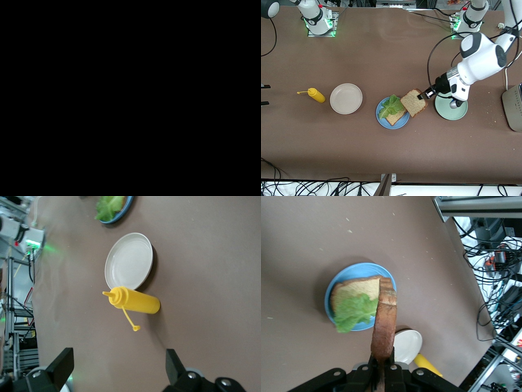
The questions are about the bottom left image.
I'd like to know the distance between the beige plate seen at (x=129, y=261) and the yellow squeeze bottle seen at (x=136, y=301).
Close to 21.2 cm.
What distance is the beige plate seen at (x=129, y=261) from the camera at?
It's about 51.1 cm away.
Tell me: the surface at (x=11, y=363) or the yellow squeeze bottle seen at (x=136, y=301), which is nearer the camera?
The yellow squeeze bottle seen at (x=136, y=301) is closest.
Determine whether the surface at (x=27, y=226) or the surface at (x=128, y=298) is closer to the camera.
It looks like the surface at (x=128, y=298) is nearer.
What's the straight distance from the surface at (x=34, y=273) over to the surface at (x=11, y=363)?
The distance is about 80.1 cm.
Is the surface at (x=34, y=273) at less than 200 cm from the camera? Yes or no?
Yes.
